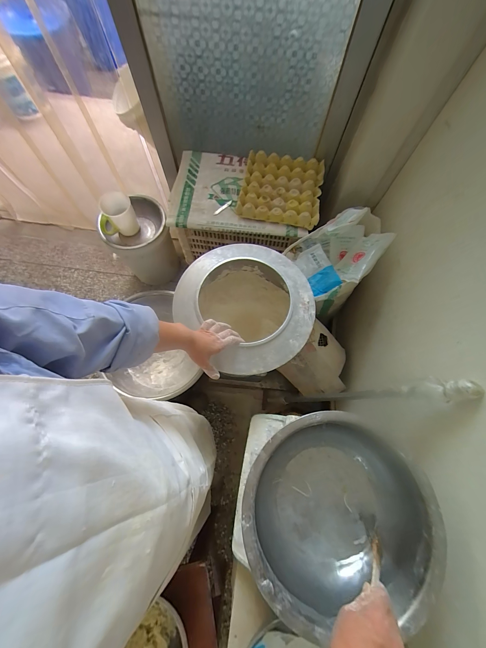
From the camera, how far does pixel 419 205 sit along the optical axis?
36.41 inches

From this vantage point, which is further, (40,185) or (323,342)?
(40,185)

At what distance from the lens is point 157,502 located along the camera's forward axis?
24.0cm

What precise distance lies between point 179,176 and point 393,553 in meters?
1.296

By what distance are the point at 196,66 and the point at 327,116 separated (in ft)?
1.519

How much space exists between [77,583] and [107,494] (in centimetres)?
5.0

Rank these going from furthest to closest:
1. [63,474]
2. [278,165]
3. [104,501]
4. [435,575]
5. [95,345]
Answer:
[278,165]
[435,575]
[95,345]
[104,501]
[63,474]

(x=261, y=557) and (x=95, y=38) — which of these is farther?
(x=95, y=38)

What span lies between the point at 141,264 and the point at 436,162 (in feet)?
3.942

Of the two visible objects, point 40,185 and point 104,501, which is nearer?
point 104,501

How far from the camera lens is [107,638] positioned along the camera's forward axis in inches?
6.58

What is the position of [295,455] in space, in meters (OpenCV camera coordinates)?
(0.113, 0.285, 0.513)

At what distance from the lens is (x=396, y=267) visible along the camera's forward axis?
775mm

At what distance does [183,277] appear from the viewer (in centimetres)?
66.4

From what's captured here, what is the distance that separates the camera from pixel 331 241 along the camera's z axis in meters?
0.849

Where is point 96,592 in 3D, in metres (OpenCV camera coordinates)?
(-0.103, 0.190, 0.166)

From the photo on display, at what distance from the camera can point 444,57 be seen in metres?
0.606

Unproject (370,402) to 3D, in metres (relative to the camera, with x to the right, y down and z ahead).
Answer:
(0.354, 0.220, 0.664)

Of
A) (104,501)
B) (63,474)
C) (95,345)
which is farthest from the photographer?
(95,345)

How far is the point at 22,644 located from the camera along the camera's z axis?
118 millimetres

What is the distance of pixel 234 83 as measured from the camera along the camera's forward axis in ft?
2.753

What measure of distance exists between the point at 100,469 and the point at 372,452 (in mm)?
497

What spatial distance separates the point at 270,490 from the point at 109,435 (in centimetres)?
39.5
